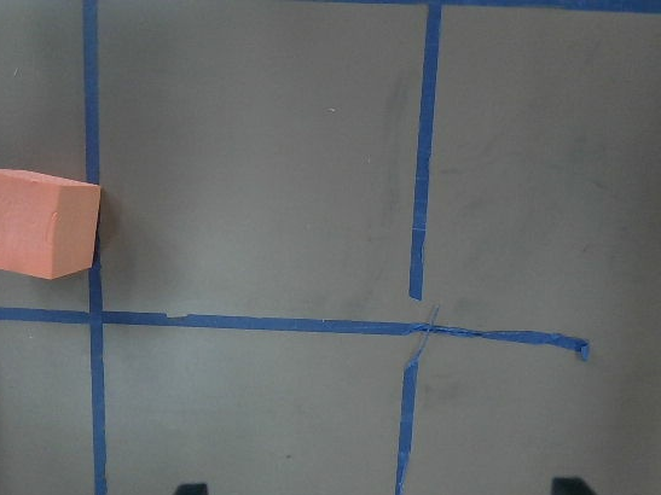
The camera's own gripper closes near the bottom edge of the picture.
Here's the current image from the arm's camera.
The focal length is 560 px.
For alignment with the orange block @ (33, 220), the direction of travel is left.
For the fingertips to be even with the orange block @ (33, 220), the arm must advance 21.5cm.
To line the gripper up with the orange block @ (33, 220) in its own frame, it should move 21.2cm to the left and 8.3cm up.
